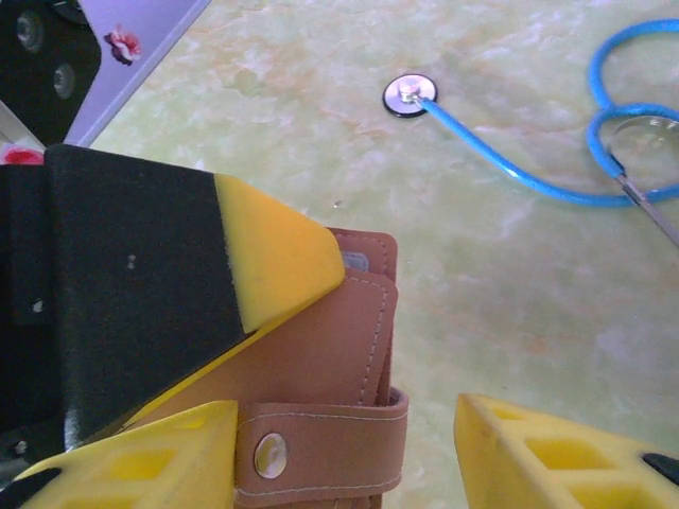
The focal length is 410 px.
Camera-to-card holder at 340,351 range? Tell me briefly.
About 10.6 cm.
To aim at the card holder at 340,351, where should the TCP go, across and up or down? Answer in a sentence.
0.2 cm to the left and 0.5 cm up should do it.
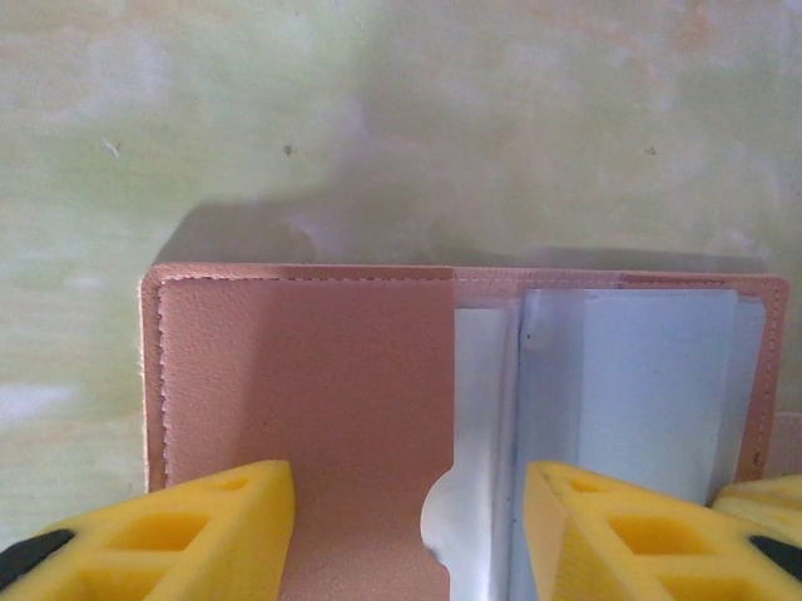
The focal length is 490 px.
Camera-to-card holder at 313,413 range? Tell me briefly.
About 9.3 cm.
To aim at the card holder at 313,413, where should the TCP go, across and up or down? Answer in a sentence.
1.8 cm to the left and 0.8 cm up should do it.
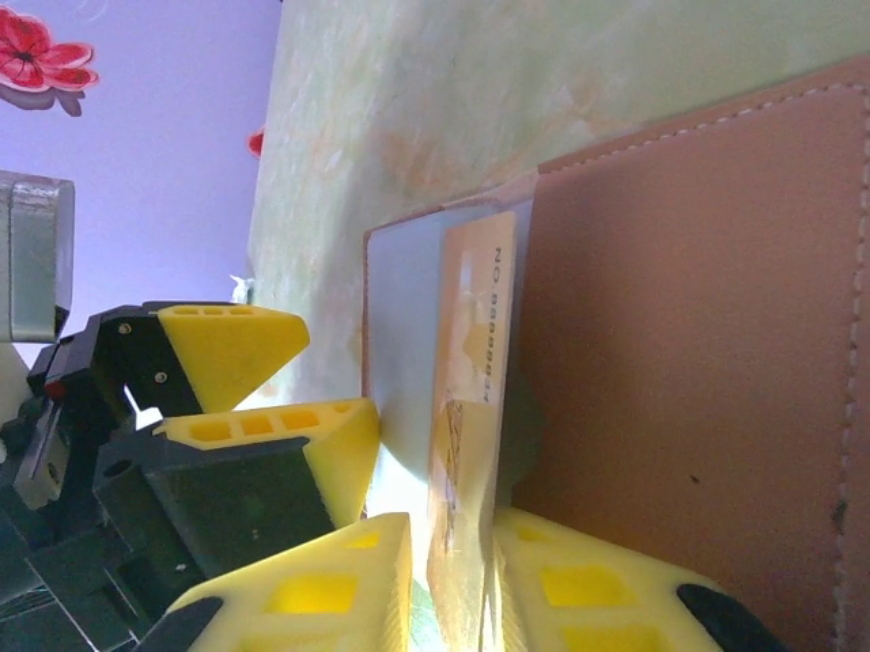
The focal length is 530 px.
Camera-to-card holder at 680,340 range? Tell me briefly.
About 8.4 cm.
To aim at the card holder at 680,340, where should the TCP go, across and up or down? Answer in a sentence.
3.7 cm to the right and 3.5 cm up should do it.
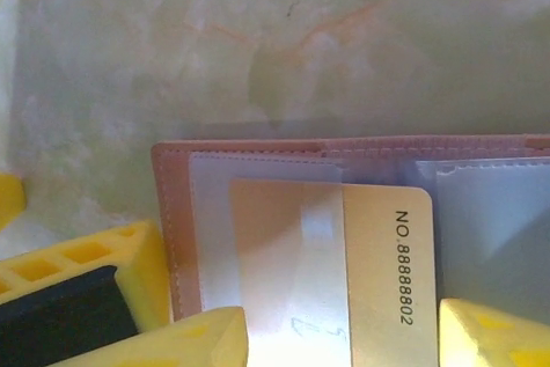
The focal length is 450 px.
Camera-to-card holder at 446,148 range? Tell me briefly.
About 9.8 cm.
To aim at the card holder at 446,148, where should the TCP go, across and up or down? Answer in a sentence.
2.3 cm to the right and 3.1 cm up should do it.
